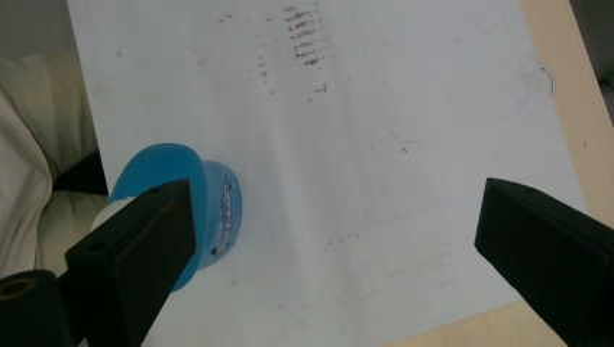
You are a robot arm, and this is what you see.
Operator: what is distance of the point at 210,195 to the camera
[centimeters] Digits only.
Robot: 18.3
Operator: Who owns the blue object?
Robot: Can't tell from the photo
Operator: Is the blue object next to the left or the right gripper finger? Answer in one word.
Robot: Left
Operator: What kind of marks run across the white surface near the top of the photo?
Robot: Short, dark brownish smudges
